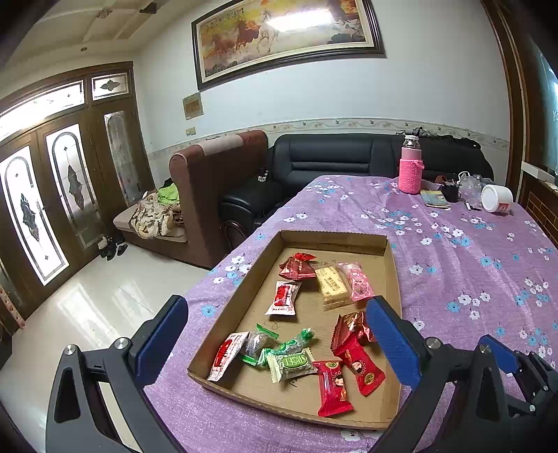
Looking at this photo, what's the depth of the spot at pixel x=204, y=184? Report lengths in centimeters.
131.7 centimeters
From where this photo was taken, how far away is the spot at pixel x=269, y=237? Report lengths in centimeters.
44.2 centimeters
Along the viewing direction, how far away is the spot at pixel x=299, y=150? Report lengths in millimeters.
1599 millimeters
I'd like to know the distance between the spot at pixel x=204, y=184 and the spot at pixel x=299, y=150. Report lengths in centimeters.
78.5 centimeters
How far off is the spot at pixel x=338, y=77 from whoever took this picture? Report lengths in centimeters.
135.4 centimeters
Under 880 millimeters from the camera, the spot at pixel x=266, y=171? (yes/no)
no
